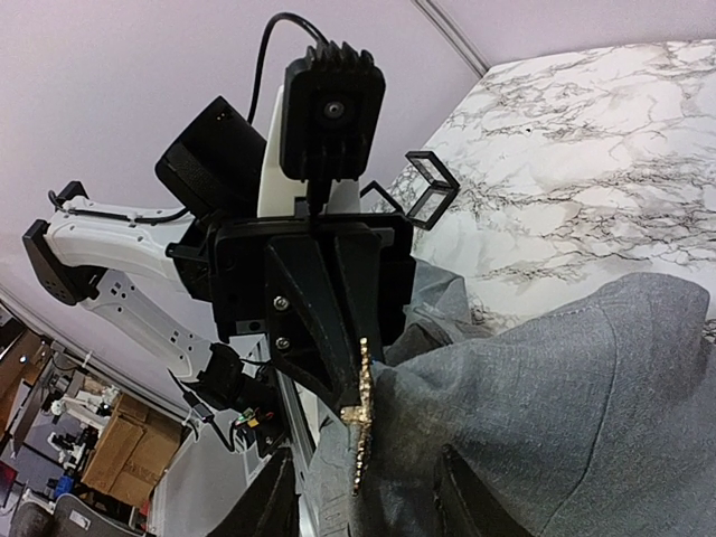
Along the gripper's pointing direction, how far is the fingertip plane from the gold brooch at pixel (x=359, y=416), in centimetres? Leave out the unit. 0.5
